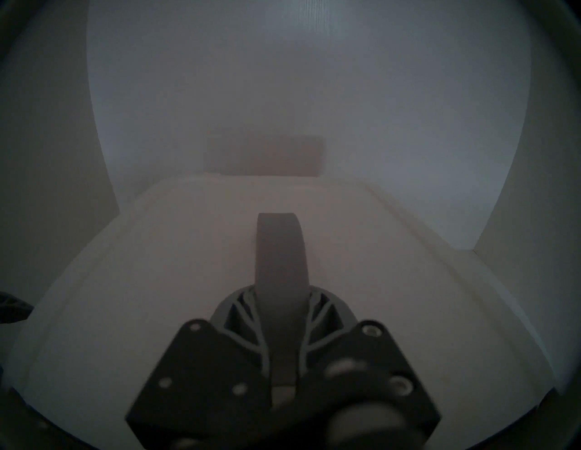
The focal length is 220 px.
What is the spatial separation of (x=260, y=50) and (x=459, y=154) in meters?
0.450

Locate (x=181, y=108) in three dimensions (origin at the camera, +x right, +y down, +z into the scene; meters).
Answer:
(-0.199, -0.214, 0.391)

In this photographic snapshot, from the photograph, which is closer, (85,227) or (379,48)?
(379,48)

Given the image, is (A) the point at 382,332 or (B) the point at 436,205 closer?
(A) the point at 382,332

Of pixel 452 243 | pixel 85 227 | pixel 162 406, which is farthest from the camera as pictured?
pixel 452 243

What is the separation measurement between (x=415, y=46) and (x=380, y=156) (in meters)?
0.212

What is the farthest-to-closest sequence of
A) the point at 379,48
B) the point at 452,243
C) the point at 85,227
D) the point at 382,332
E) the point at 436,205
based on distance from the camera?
1. the point at 452,243
2. the point at 436,205
3. the point at 85,227
4. the point at 379,48
5. the point at 382,332

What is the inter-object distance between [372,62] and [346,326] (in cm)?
43.5

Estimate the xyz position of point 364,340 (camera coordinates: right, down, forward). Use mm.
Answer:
(26, 40, 72)

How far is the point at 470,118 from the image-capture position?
38.7 cm

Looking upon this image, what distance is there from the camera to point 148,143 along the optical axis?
423mm

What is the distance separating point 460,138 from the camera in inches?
16.14

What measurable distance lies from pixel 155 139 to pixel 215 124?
0.133 meters

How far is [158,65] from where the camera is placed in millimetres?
348

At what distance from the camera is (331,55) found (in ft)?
1.134

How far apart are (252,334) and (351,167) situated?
425mm

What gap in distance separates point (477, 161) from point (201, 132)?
1.963 feet

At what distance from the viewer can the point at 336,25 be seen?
1.047ft

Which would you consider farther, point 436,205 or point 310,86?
point 436,205

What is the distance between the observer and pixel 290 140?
1.389ft

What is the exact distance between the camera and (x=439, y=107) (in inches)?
15.04

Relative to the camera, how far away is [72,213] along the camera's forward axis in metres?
0.362

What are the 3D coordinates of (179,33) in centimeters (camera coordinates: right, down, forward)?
(-18.7, -32.7, 32.0)
